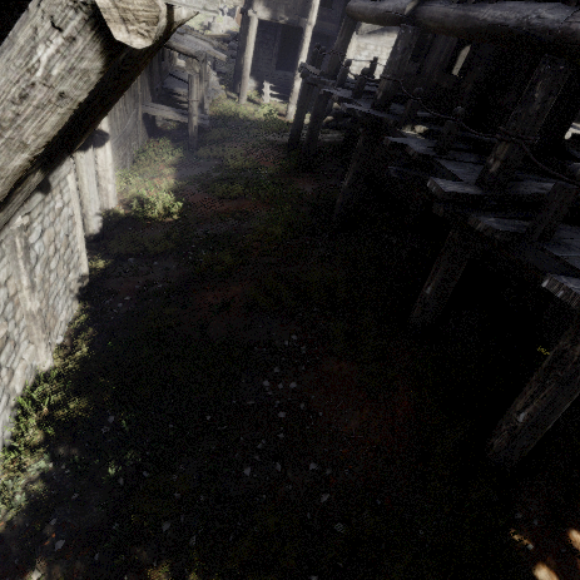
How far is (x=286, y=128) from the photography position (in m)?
18.4

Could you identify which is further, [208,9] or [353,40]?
[353,40]

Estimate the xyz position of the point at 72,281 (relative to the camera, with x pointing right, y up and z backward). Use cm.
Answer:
(-422, 21, -781)

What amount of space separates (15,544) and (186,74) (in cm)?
2318

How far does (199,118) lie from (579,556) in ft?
55.5

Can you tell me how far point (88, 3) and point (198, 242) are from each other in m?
8.04

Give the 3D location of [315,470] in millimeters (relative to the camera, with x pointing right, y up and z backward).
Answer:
(317, -2242, -5222)

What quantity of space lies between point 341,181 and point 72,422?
1047 centimetres

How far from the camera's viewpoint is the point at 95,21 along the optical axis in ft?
6.66

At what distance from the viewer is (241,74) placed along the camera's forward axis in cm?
2354

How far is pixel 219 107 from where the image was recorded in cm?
2166

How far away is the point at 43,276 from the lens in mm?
6358

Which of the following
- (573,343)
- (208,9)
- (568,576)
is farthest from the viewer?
(568,576)

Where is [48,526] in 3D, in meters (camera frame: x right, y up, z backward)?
(-2.95, -2.86, -5.15)

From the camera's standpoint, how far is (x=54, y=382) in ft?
21.2

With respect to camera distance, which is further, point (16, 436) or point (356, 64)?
point (356, 64)

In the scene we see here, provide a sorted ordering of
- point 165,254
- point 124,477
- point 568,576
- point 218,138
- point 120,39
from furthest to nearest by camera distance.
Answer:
point 218,138
point 165,254
point 124,477
point 568,576
point 120,39

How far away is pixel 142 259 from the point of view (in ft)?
31.8

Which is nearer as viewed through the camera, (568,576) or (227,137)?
(568,576)

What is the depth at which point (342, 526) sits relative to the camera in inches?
179

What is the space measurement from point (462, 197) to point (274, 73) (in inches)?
879

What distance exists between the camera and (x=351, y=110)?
28.1 feet

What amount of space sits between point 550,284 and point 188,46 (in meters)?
15.0
